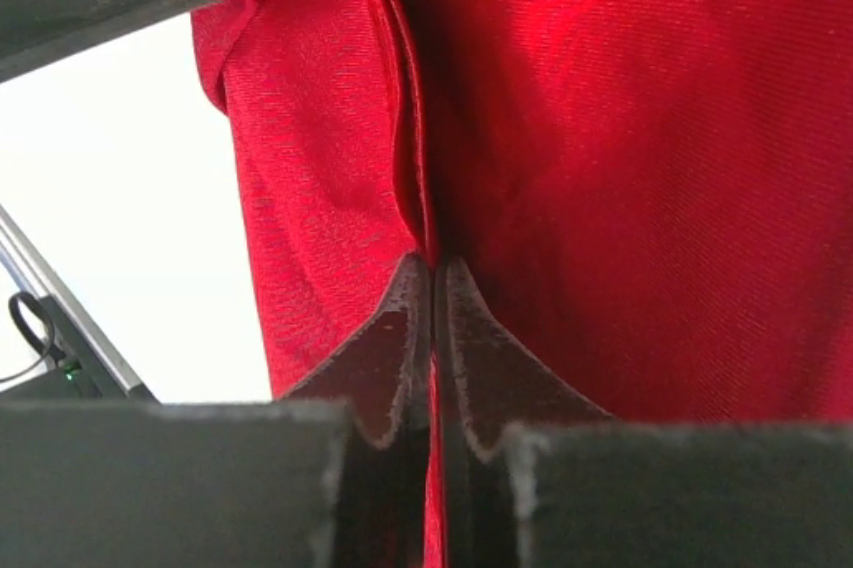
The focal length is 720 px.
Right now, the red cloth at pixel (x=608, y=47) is 6.3 cm from the gripper tips.
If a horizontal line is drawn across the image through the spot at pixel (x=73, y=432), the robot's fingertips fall above it.
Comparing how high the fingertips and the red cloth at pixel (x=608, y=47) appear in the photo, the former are lower.
